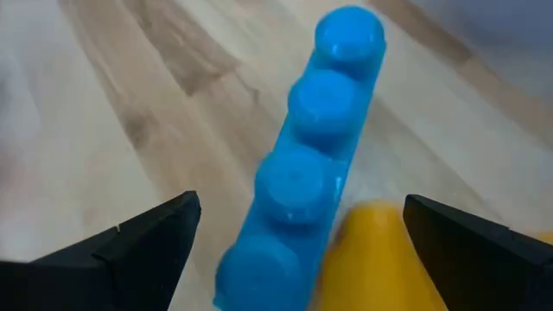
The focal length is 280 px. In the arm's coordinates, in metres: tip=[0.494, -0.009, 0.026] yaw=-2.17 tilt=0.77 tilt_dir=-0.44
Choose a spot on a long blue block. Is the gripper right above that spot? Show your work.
Long blue block: at (302, 176)
Where the gripper would land: (304, 204)
Gap right in the image ~ 0.001 m
Gap up in the image ~ 0.003 m
Image right, in the arm's axes = (cos(yaw), sin(yaw)) = (cos(-2.17), sin(-2.17)) = (-0.564, -0.826)
Image up, in the arm's axes = (-sin(yaw), cos(yaw)) = (0.826, -0.564)
Move = gap right * image right + gap up * image up = 0.001 * (-0.564, -0.826) + 0.003 * (0.826, -0.564) = (0.002, -0.003) m
Goal = tip + move = (0.494, -0.009) + (0.002, -0.003) = (0.496, -0.012) m
Distance to move = sqrt(0.002**2 + (-0.003)**2) = 0.004 m
Lined up (within 0.02 m)? 0.004 < 0.02, so yes
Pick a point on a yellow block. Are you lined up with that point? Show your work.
Yellow block: at (380, 260)
Where the gripper would land: (304, 204)
Gap right in the image ~ 0.032 m
Gap up in the image ~ -0.020 m
Image right, in the arm's axes = (cos(yaw), sin(yaw)) = (cos(-2.17), sin(-2.17)) = (-0.564, -0.826)
Image up, in the arm's axes = (-sin(yaw), cos(yaw)) = (0.826, -0.564)
Move = gap right * image right + gap up * image up = 0.032 * (-0.564, -0.826) + (-0.020) * (0.826, -0.564) = (-0.035, -0.015) m
Goal = tip + move = (0.494, -0.009) + (-0.035, -0.015) = (0.459, -0.024) m
Distance to move = sqrt((-0.035)**2 + (-0.015)**2) = 0.038 m
Lined up (within 0.02 m)? 0.038 >= 0.02, so no
